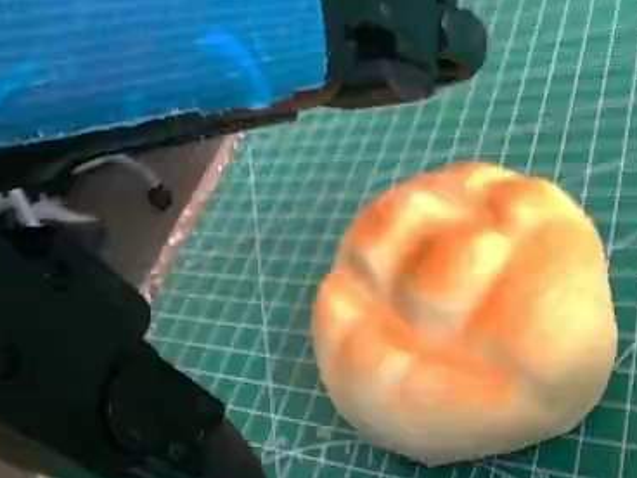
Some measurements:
Q: Along the viewing direction, how far away is the round bun at column 468, row 310? Report lengths in inches.
A: 5.9 inches.
Q: Quick check: the round bun at column 468, row 310 wider than 1.3 inches? (Y/N)
A: Y.
